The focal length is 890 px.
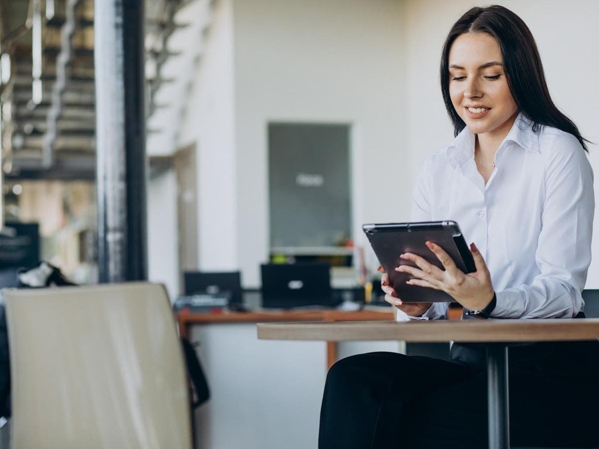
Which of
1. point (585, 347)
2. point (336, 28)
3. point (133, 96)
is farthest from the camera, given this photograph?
point (336, 28)

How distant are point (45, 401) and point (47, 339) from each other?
137mm

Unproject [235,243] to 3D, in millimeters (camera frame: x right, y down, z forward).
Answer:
(-566, 164, 7857)

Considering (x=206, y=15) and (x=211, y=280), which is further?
(x=206, y=15)

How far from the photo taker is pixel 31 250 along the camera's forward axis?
1130cm

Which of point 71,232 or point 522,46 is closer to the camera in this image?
point 522,46

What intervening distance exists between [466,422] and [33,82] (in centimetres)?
896

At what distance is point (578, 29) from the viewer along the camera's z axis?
17.2 ft

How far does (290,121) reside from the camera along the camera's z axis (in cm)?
807

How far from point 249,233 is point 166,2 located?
2.39 m

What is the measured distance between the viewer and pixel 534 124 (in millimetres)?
1948

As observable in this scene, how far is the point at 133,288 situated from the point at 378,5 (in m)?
6.74

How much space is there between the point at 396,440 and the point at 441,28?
6277 millimetres

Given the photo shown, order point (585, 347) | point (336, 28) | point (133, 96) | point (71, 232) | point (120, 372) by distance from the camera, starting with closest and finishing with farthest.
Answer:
point (585, 347) < point (120, 372) < point (133, 96) < point (336, 28) < point (71, 232)

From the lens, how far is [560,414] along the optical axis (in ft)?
5.71

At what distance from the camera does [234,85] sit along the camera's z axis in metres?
7.90

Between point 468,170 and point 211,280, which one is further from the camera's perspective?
point 211,280

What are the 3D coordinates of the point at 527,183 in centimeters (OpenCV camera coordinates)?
(49, -9, 191)

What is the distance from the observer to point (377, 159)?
27.1ft

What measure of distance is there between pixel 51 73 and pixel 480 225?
8.76 metres

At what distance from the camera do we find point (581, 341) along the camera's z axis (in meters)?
1.77

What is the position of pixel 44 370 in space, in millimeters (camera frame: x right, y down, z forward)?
(-573, 329, 2000)

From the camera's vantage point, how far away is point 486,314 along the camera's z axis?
1679 millimetres
